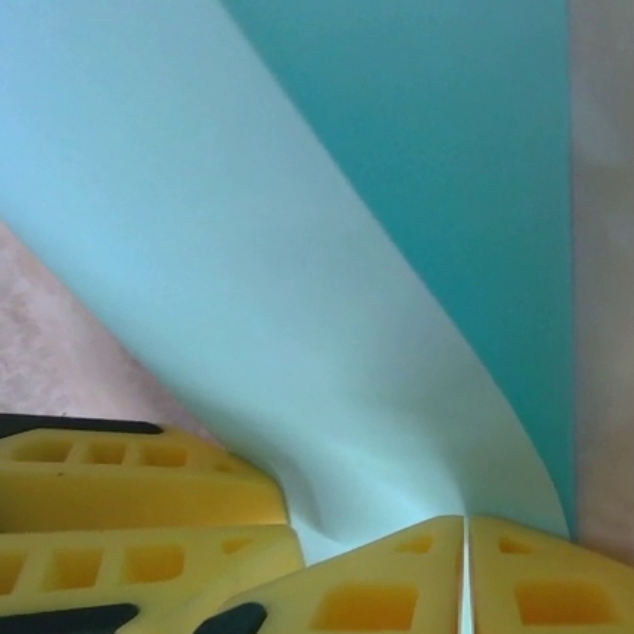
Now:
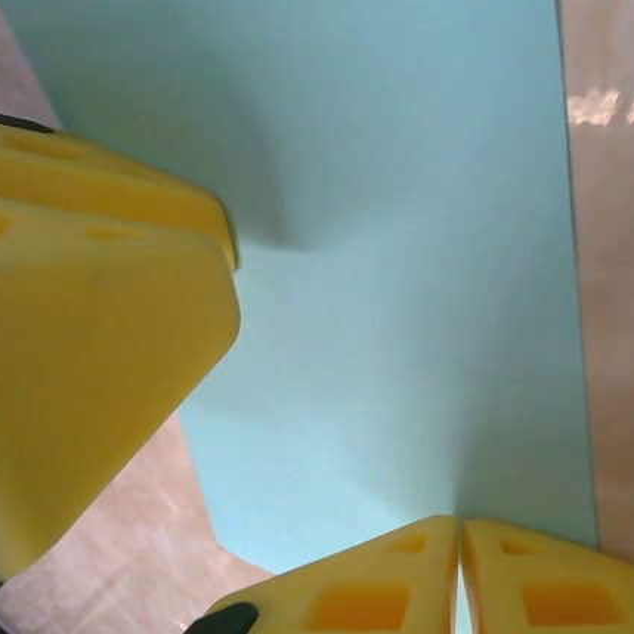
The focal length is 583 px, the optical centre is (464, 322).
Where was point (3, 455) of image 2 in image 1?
out of view
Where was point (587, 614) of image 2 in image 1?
on the gripper
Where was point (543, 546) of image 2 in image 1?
on the gripper
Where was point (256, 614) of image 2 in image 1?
on the gripper
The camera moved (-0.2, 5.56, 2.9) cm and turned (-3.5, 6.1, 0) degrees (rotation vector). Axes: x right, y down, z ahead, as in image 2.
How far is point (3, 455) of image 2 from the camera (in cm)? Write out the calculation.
Same point in image 1: out of view, so can't triangulate
Depth ≈ 5.1 cm
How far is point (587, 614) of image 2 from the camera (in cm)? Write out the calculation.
Same point in image 1: it moves with the camera, so can't triangulate
Depth ≈ 7.1 cm
